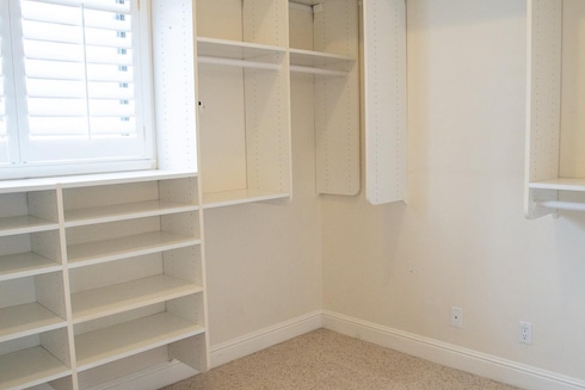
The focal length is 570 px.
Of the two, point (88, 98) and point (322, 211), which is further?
point (322, 211)

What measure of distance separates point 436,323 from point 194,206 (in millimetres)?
1595

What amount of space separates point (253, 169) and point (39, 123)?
1.16m

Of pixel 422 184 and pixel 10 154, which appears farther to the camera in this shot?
pixel 422 184

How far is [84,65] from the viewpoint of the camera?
2680mm

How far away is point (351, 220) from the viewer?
3.68 metres

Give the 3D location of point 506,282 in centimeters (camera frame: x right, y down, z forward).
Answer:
(114, 46, 295)

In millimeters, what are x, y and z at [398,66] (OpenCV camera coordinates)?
(600, -731, 3195)

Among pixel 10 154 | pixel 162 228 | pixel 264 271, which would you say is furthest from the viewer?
pixel 264 271

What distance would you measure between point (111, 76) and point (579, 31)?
2.21 meters

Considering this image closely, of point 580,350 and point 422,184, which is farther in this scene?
point 422,184

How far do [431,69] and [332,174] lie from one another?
3.09 ft

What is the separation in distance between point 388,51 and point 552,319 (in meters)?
1.65

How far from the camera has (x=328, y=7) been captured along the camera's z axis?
3.57 metres

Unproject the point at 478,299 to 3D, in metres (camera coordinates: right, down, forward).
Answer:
(1.02, 0.58, 3.08)

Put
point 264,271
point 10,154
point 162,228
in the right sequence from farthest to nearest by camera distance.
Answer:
point 264,271
point 162,228
point 10,154

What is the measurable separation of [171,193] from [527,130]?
171cm

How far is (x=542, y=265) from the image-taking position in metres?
2.80

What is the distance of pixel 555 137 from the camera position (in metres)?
2.64

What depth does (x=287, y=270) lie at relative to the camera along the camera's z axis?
146 inches

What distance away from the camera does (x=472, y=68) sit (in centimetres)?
298

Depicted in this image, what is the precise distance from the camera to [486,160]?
117 inches

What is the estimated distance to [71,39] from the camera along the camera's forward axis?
2.64 meters
